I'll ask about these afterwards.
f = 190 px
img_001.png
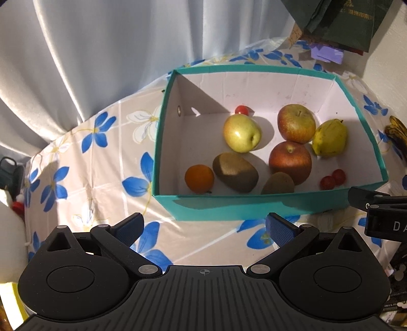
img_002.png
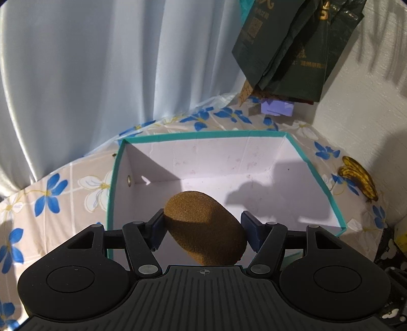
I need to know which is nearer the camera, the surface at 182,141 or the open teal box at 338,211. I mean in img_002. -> It looks like the open teal box at 338,211 is nearer.
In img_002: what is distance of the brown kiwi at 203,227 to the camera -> Looks like 12.2 centimeters.
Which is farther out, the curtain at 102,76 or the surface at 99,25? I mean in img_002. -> That's the curtain at 102,76.
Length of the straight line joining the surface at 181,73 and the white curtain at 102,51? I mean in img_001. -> Approximately 19.4 centimeters.
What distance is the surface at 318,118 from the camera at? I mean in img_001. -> Approximately 33.6 centimeters.
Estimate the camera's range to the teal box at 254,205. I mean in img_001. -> 19.1 centimeters.
